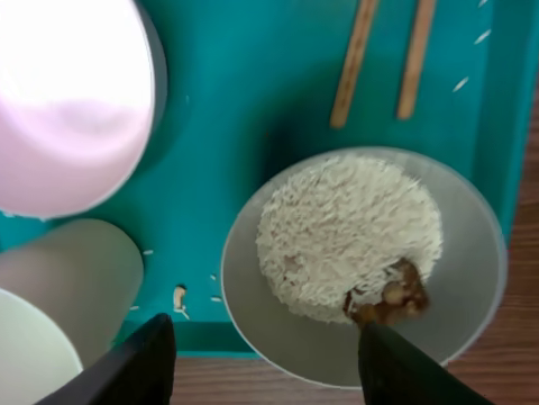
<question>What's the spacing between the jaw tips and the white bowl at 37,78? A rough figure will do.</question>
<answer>About 17 cm.</answer>
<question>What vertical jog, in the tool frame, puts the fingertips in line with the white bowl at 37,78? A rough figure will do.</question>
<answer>Up: 5 cm.</answer>
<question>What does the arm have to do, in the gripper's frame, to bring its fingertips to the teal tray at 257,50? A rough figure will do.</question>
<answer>Left: 0 cm / up: 6 cm / forward: 11 cm.</answer>
